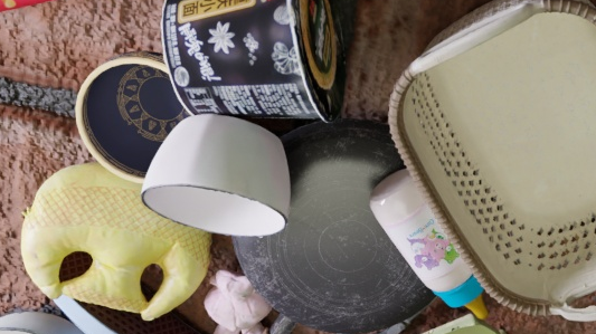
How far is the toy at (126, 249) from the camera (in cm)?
90.7
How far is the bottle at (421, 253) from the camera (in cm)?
82.6
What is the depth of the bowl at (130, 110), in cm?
86.2
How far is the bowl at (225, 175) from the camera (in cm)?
79.4
